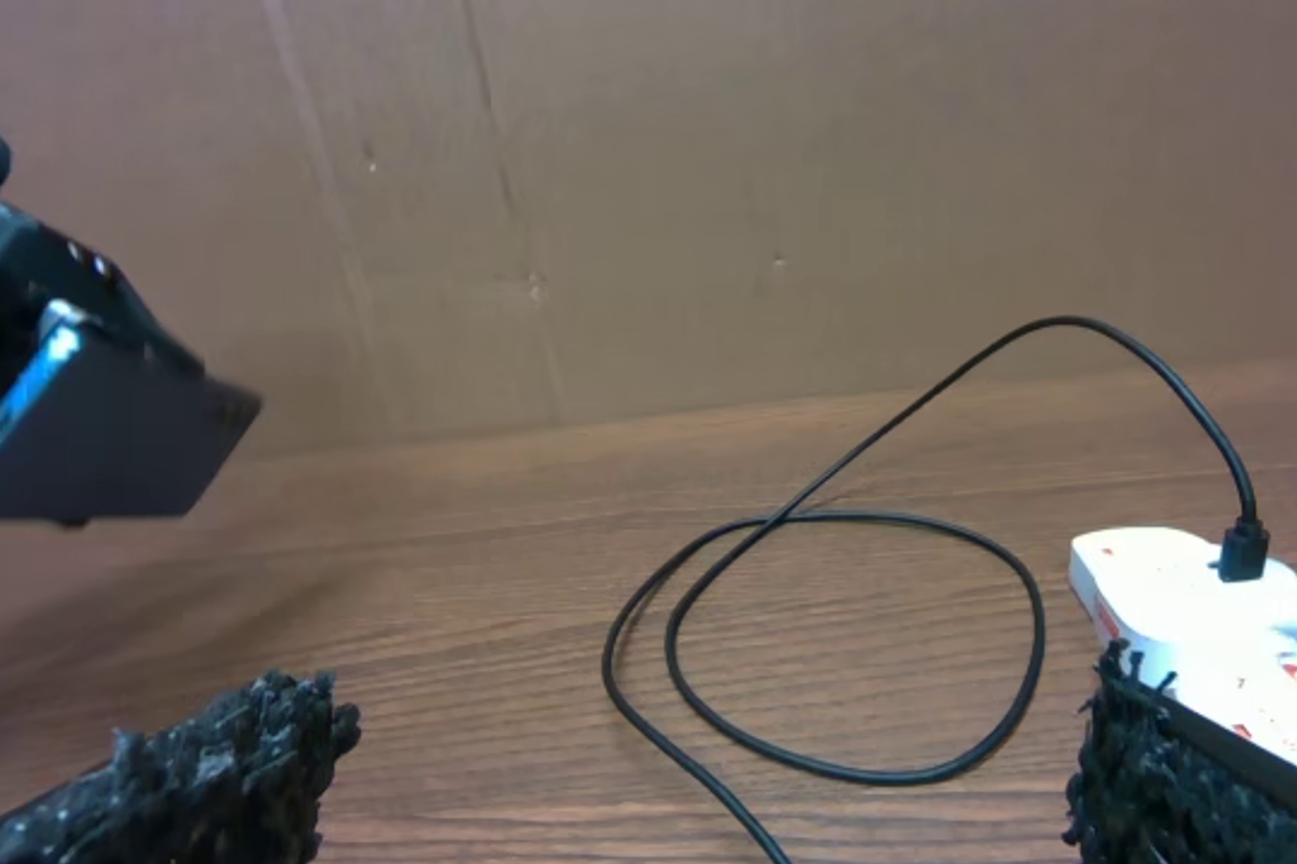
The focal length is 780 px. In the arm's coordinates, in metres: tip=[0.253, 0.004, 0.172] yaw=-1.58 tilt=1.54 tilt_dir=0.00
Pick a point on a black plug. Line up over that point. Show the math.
Black plug: pixel (1242, 554)
Going straight down, the gripper lands: below the picture
Offset right in the picture ≈ 0.176 m
Offset up in the picture ≈ 0.165 m
Picture right, in the arm's axes = (cos(yaw), sin(yaw)) = (cos(-1.58), sin(-1.58)) = (-0.009, -1.000)
Picture up, in the arm's axes = (-sin(yaw), cos(yaw)) = (1.000, -0.009)
Move = offset right * picture right + offset up * picture up = 0.176 * (-0.009, -1.000) + 0.165 * (1.000, -0.009) = (0.163, -0.177) m
Goal = tip + move = (0.253, 0.004) + (0.163, -0.177) = (0.416, -0.173) m
Distance to move = sqrt(0.163^2 + (-0.177)^2) = 0.241 m
Lined up to begin with (within 0.02 m)? 0.241 >= 0.02, so no
